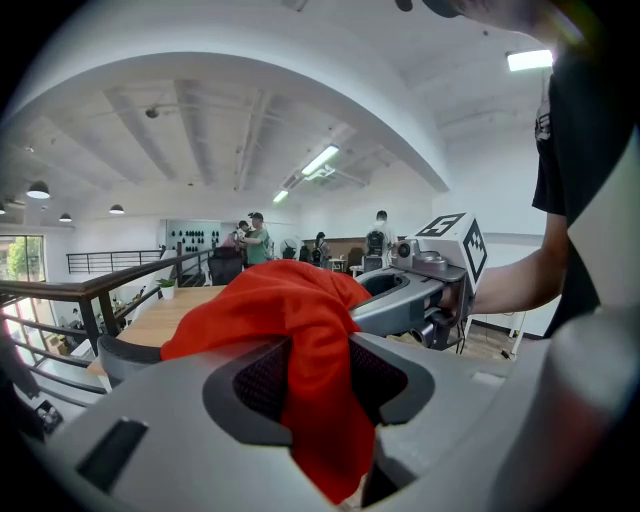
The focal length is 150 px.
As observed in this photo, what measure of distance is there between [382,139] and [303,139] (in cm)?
248.7

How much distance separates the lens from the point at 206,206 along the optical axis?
486.4 cm

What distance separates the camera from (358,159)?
10.161 feet

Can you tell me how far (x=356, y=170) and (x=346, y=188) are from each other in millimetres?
782

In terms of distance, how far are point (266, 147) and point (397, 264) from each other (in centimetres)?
425.3

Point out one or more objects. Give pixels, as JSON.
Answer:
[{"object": "red cloth", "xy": [290, 310]}]

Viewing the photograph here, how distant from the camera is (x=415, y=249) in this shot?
0.17 m

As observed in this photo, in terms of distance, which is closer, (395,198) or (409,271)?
(409,271)

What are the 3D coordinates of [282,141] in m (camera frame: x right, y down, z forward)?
(-0.859, -2.704, 2.934)

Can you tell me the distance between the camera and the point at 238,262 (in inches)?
85.27

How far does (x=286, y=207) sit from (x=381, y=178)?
3.93 metres

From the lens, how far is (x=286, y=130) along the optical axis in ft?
8.46

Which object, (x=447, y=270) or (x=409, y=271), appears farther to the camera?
(x=409, y=271)

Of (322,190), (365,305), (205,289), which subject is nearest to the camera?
(365,305)

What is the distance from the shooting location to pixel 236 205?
543.6cm

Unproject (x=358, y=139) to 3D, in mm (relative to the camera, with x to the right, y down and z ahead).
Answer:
(747, -2299, 2434)

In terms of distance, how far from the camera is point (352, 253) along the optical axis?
13.816 feet

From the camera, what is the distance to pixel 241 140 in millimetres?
2829
